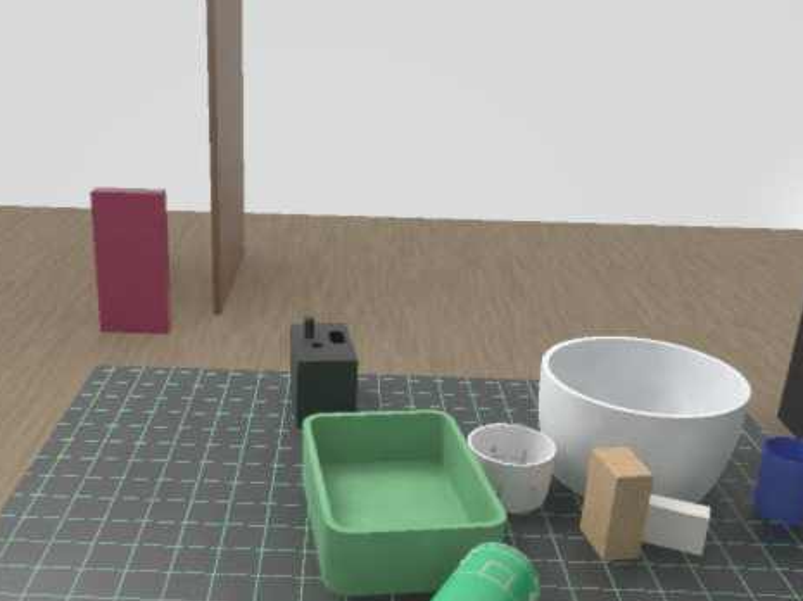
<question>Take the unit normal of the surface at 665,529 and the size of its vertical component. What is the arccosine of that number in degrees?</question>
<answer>90°.</answer>
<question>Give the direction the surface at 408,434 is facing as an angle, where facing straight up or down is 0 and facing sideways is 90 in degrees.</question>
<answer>90°.</answer>
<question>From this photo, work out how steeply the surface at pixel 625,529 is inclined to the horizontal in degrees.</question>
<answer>90°.</answer>
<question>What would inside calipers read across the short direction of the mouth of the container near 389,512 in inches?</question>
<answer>4.6 in.</answer>
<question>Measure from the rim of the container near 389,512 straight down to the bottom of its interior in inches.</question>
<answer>1.8 in.</answer>
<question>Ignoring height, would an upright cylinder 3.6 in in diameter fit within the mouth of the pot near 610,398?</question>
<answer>Yes.</answer>
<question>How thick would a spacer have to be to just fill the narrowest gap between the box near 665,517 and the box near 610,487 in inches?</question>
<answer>0.2 in.</answer>
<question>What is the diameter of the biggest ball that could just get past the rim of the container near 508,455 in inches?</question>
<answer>2.6 in.</answer>
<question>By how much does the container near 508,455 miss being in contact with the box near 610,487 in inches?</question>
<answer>1.4 in.</answer>
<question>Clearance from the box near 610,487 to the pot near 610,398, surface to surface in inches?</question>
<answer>0.6 in.</answer>
